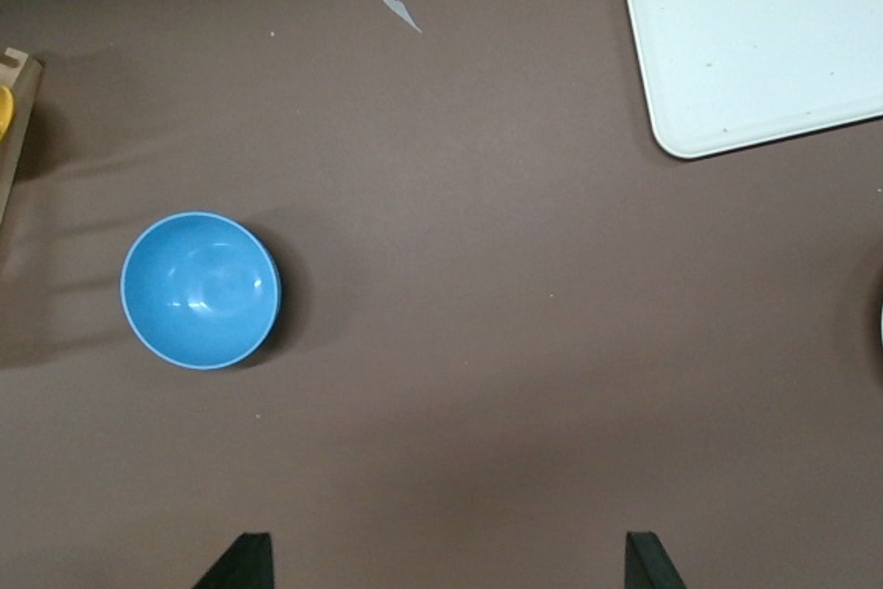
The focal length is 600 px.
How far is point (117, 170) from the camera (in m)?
0.547
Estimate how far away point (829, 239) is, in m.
0.552
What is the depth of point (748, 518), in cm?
57.8
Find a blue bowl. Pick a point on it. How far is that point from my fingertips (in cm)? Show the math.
Where the fingertips would meet: pixel (451, 545), depth ≈ 16.4 cm
Blue bowl: pixel (201, 289), depth ≈ 54.7 cm
Ahead = object depth - fingertip depth = 54.7 - 16.4 = 38.3 cm
Right of the fingertips ≈ -25.4 cm
Down from the fingertips ≈ -9.1 cm
Total distance = √(ahead² + right² + down²) = √(38.3² + (-25.4)² + (-9.1)²) = 46.8 cm
